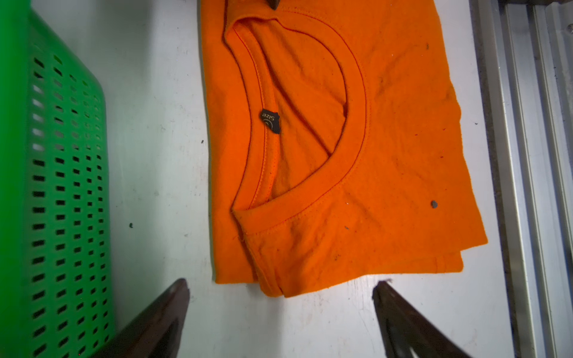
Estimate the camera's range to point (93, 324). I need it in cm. 12.9 centimeters
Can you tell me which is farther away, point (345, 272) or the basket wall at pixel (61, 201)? Point (345, 272)
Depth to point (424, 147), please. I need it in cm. 17.0 centimeters
